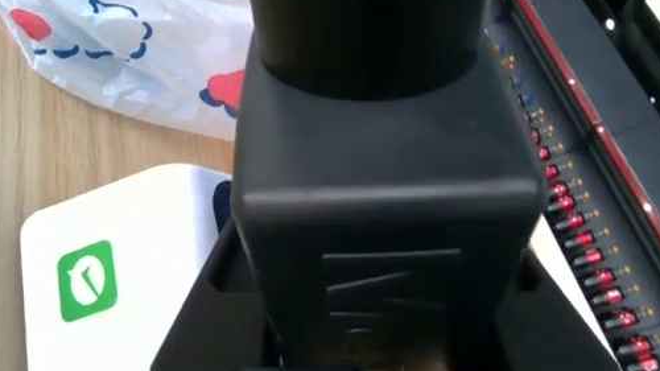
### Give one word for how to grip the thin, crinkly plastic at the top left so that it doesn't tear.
Gently

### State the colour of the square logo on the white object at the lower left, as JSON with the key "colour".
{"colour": "green"}

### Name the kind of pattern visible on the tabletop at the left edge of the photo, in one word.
Woodgrain

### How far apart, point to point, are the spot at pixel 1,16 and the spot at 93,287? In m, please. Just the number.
0.11

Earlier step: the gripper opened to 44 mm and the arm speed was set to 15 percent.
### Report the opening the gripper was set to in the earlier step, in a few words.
44 mm

